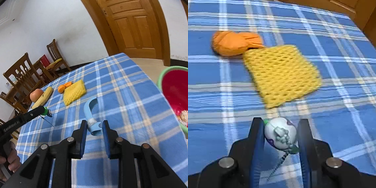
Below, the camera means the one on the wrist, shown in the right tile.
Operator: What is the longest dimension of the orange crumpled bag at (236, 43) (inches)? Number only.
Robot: 2.6
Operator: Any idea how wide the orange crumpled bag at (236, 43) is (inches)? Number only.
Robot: 1.1
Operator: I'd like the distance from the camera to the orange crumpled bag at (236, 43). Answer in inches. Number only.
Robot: 9.1
